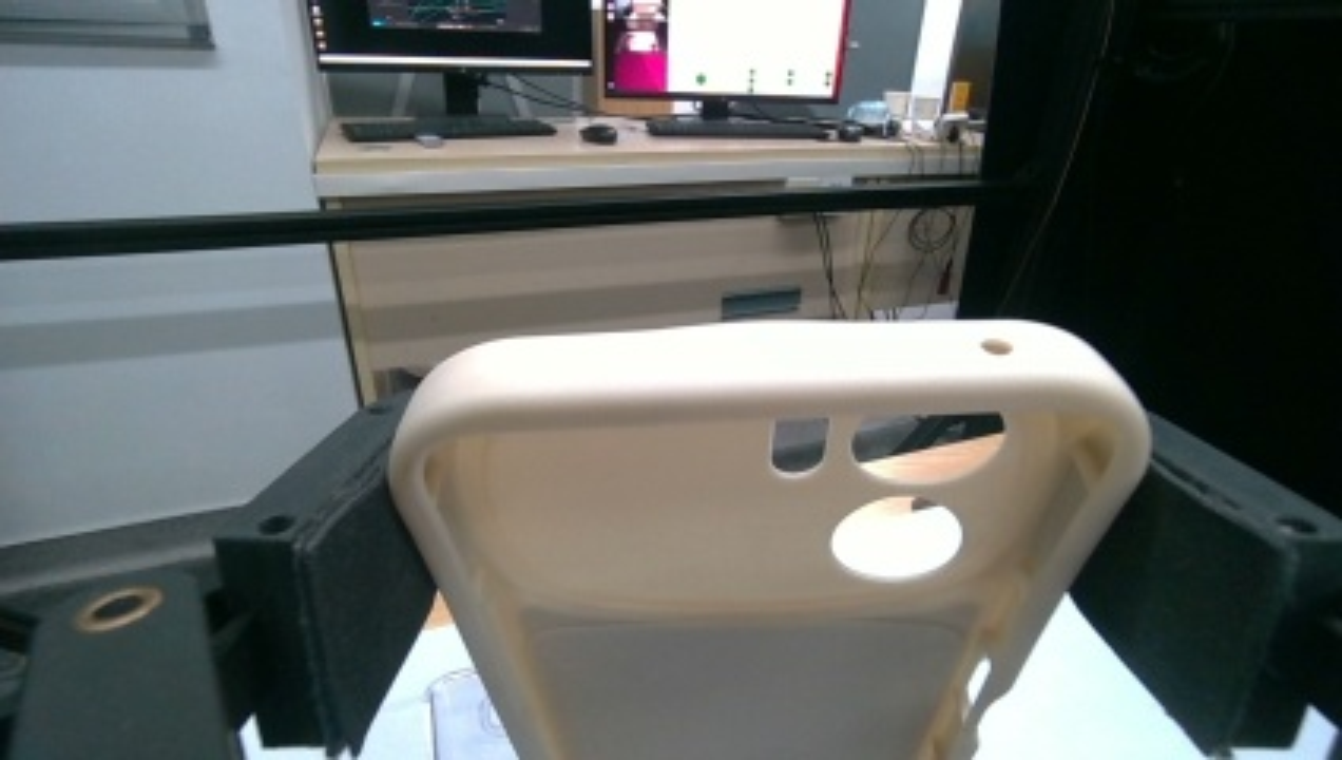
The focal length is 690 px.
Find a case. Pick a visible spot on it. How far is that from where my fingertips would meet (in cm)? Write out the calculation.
Where the fingertips would meet: at (736, 418), depth: about 11.2 cm
Case: at (761, 524), depth: about 8.1 cm
Ahead = object depth - fingertip depth = 8.1 - 11.2 = -3.1 cm
Right of the fingertips: about 0.0 cm
Down from the fingertips: about 1.1 cm
Straight-line distance = sqrt(ahead^2 + right^2 + down^2) = sqrt((-3.1)^2 + 0.0^2 + 1.1^2) = 3.3 cm
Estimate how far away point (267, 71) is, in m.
1.089
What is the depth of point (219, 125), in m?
1.092
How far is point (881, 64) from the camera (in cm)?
331.4
